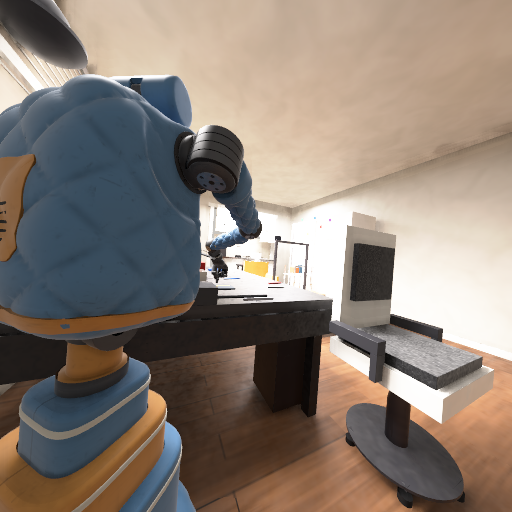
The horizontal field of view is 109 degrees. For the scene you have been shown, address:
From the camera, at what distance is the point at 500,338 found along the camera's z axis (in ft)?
7.222

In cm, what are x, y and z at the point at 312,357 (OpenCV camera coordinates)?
(35.9, 64.5, 114.2)

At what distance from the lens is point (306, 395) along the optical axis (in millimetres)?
1166

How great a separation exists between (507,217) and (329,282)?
238.0 cm

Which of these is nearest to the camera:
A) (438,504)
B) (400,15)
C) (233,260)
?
(438,504)

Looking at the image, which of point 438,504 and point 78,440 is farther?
point 438,504

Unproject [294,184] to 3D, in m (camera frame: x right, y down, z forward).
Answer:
(0.923, -1.715, 4.310)

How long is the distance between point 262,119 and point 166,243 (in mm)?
2677

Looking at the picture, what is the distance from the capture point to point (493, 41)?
1379 millimetres

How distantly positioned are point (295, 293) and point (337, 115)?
229.5 centimetres

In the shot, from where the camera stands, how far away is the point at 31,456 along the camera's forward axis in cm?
33.0

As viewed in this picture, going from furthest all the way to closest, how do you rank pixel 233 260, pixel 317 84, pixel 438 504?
pixel 233 260
pixel 317 84
pixel 438 504

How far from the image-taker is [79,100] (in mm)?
255

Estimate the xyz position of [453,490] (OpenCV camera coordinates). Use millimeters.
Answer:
(836, 992, 760)

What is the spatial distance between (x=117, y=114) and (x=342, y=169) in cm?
396.5

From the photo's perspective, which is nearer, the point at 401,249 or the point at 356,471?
the point at 356,471

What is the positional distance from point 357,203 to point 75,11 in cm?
460.8

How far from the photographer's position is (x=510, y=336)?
213.8 cm

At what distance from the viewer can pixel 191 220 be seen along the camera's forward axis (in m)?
0.401

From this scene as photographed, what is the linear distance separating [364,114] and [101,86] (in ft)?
9.226

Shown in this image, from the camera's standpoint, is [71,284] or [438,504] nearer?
[71,284]

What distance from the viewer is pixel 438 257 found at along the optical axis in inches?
108.81

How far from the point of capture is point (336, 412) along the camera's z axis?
1199 mm
